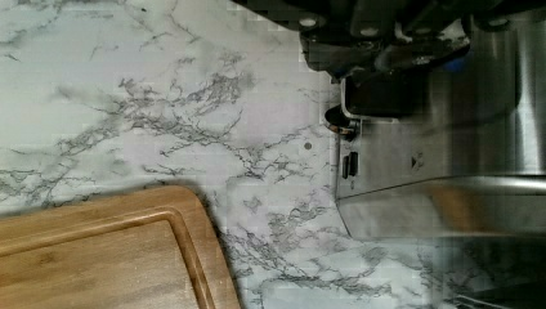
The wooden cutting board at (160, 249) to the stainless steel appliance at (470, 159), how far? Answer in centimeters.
~20.6 cm
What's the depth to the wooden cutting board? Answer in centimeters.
I'd say 27.1 cm.
